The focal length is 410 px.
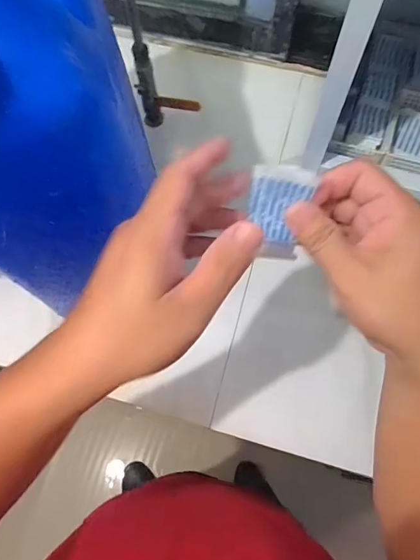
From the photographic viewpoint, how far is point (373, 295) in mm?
248

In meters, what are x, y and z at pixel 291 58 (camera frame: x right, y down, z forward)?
(0.142, -0.384, 0.711)

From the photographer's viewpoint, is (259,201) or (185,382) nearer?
(259,201)

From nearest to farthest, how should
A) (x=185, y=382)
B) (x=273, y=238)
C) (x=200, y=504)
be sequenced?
(x=273, y=238) < (x=200, y=504) < (x=185, y=382)

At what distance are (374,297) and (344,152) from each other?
14.16 inches

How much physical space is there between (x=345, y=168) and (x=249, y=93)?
49.4 cm

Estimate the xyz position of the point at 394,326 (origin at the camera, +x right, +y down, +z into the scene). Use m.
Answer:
(0.110, 0.028, 0.246)

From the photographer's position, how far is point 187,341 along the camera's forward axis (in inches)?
8.93

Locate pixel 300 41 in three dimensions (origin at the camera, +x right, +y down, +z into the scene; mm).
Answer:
(154, -405, 693)

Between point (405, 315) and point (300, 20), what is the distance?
2.037 ft

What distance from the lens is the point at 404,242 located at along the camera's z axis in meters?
0.241

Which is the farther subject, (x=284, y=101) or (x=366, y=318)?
(x=284, y=101)

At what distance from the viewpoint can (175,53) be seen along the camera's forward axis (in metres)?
0.698

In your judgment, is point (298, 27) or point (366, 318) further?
point (298, 27)

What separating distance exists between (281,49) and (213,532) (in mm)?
688

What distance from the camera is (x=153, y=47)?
2.289 feet

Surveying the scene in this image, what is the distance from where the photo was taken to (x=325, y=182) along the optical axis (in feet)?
0.855

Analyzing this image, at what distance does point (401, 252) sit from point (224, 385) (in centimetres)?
32.9

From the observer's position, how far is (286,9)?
63.1 centimetres

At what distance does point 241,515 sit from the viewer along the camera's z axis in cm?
42.0

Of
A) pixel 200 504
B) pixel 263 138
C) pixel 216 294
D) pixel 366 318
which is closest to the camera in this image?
pixel 216 294

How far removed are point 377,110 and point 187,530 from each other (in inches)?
21.88

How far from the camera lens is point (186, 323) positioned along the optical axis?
0.220 metres
